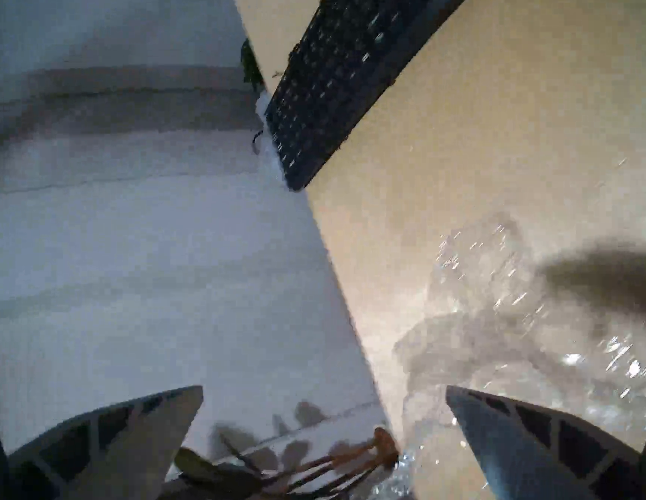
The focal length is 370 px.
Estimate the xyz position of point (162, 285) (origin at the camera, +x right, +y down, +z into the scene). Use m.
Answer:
(-0.715, 0.149, 1.583)

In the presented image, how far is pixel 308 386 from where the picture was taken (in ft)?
5.56

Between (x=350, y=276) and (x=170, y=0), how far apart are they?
9.229ft

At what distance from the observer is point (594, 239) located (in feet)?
0.67

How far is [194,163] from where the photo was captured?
2.04 metres

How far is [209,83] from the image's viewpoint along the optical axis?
89.65 inches

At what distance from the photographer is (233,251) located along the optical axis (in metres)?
1.67

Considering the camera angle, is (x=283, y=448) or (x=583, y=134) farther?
(x=283, y=448)

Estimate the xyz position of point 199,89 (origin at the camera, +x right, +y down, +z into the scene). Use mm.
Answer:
(-773, -1017, 2287)

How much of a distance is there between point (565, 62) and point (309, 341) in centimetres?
171.5

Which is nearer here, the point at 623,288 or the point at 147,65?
the point at 623,288

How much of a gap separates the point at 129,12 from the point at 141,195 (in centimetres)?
146.4

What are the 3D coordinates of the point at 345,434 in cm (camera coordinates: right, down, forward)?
(9.7, 78.4, 146.0)

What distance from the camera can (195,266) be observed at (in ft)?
5.16

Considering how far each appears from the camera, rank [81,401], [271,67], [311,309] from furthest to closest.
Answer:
[311,309], [81,401], [271,67]

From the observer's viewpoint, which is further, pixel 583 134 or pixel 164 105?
pixel 164 105

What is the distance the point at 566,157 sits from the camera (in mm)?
215

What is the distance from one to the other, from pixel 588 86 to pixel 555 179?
6.0 centimetres

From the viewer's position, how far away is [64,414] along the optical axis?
49.89 inches

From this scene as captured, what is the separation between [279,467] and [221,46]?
2.42m

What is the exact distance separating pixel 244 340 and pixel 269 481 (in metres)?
0.66

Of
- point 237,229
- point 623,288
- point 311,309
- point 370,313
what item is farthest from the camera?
point 311,309

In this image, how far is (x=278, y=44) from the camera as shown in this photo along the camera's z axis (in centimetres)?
54.5
